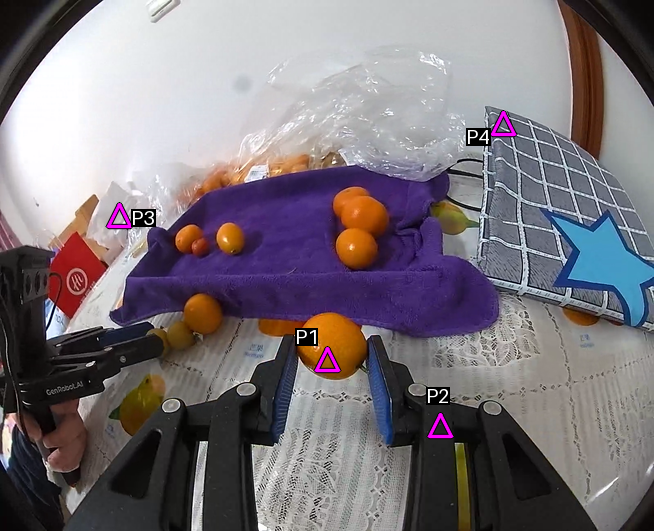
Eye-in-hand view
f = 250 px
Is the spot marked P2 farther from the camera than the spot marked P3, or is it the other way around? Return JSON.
{"estimate": "spot marked P3"}
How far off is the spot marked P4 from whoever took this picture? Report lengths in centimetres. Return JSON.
{"estimate_cm": 24.3}
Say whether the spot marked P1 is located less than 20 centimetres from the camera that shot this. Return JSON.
{"estimate": true}
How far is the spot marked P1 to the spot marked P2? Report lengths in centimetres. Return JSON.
{"estimate_cm": 5.4}
